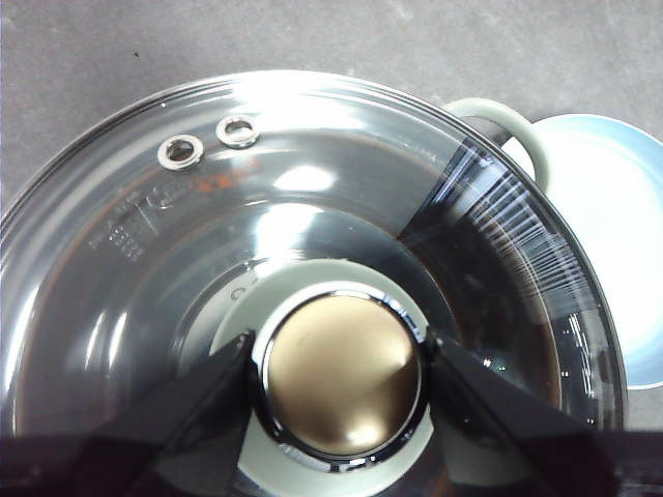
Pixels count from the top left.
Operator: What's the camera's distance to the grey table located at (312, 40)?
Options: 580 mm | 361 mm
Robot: 361 mm
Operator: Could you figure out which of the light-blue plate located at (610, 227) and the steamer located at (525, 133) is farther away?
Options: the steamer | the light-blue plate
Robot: the light-blue plate
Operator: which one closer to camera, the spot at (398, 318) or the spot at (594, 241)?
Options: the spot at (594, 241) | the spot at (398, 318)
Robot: the spot at (398, 318)
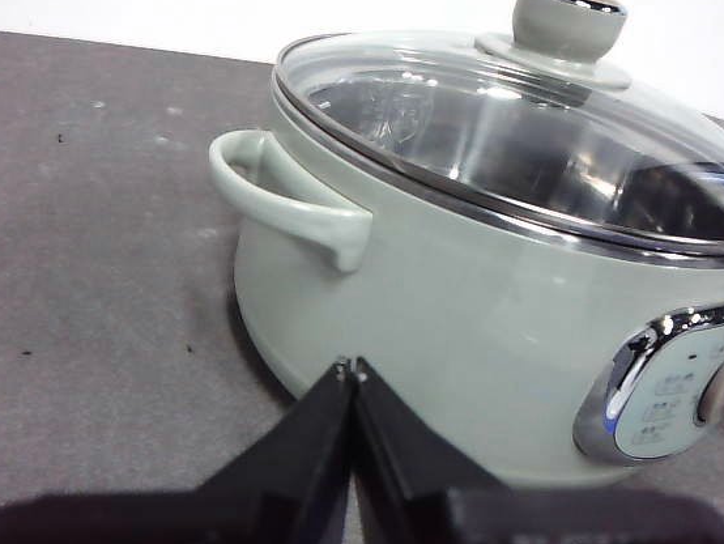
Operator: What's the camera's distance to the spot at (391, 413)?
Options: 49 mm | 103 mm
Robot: 103 mm
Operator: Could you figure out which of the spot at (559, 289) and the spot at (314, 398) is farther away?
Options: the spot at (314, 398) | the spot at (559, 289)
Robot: the spot at (559, 289)
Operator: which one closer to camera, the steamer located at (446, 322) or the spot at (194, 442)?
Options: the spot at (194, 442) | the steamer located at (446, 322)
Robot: the steamer located at (446, 322)
